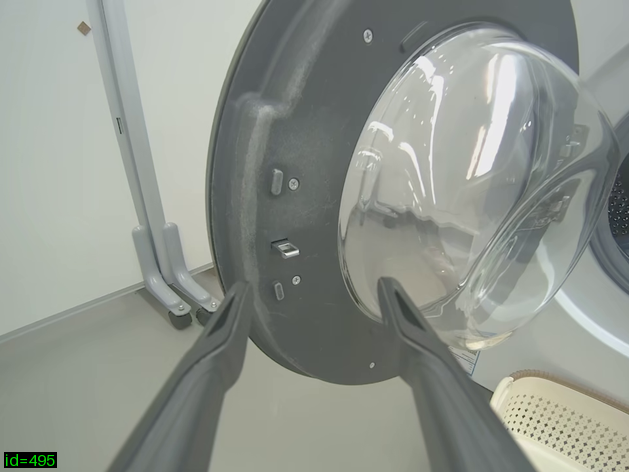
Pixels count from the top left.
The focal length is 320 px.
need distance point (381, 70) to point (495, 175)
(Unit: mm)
83

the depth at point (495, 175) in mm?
172

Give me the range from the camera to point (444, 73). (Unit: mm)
154

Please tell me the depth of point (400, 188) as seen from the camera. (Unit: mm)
158

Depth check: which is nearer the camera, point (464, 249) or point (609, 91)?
point (464, 249)

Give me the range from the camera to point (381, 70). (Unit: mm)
145

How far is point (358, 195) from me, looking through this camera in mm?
156

